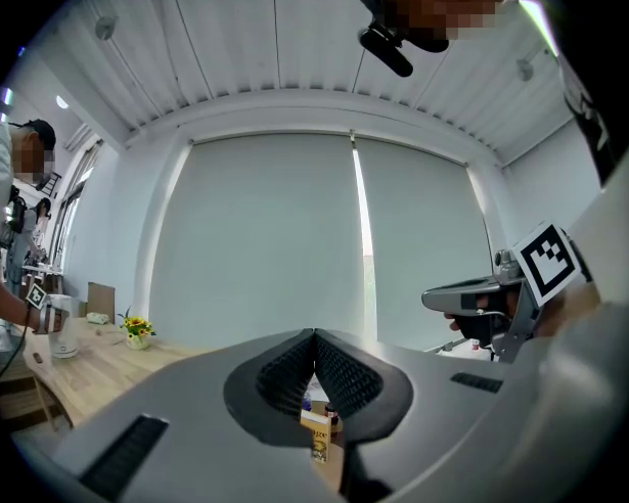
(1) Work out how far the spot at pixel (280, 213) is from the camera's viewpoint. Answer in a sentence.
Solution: The spot at pixel (280, 213) sits about 1135 millimetres away.
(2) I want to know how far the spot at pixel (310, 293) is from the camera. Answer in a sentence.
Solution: I'd estimate 1041 millimetres.
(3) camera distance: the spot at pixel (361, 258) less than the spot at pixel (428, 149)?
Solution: Yep
